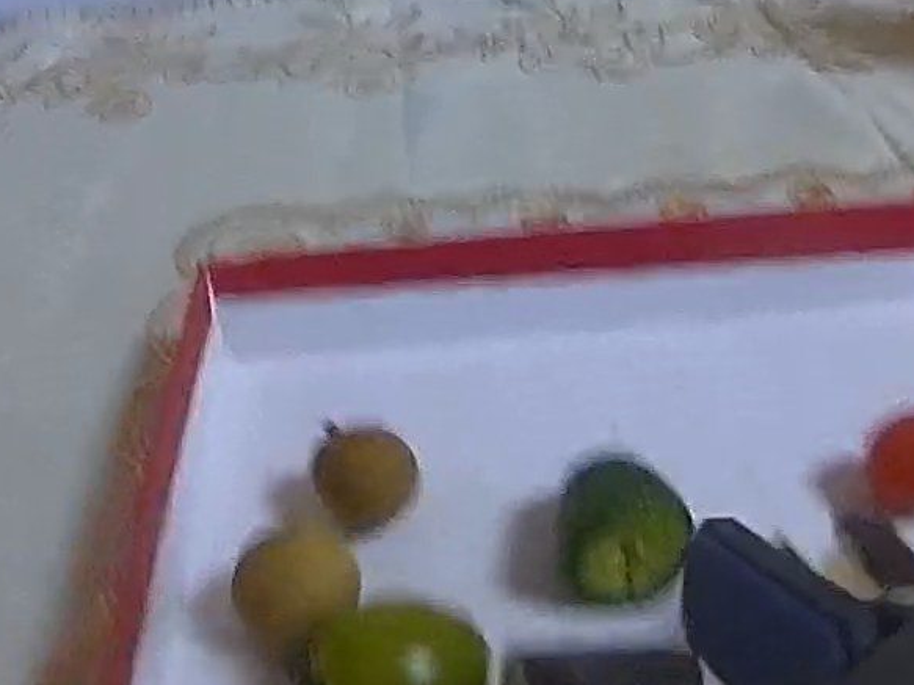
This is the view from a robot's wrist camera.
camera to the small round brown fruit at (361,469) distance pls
Close to 28.1 cm.

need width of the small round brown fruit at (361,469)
Maybe 2.6 cm.

